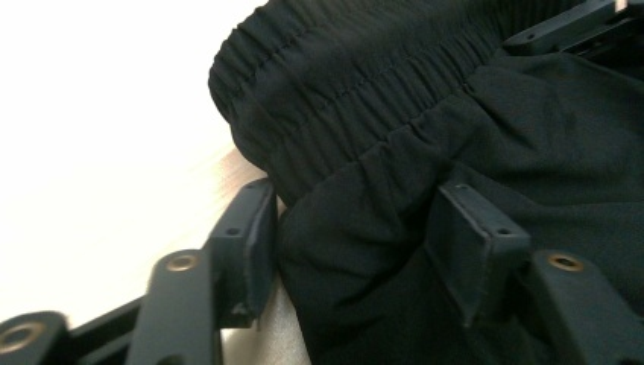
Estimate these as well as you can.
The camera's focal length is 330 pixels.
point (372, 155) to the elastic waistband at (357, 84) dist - 2.1 centimetres
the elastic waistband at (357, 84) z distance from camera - 9.3 centimetres
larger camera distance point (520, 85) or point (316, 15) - Point (520, 85)
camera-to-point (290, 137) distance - 9.4 centimetres
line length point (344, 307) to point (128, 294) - 6.8 centimetres
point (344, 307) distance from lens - 8.6 centimetres
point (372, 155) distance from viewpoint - 9.1 centimetres
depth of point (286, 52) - 9.0 centimetres
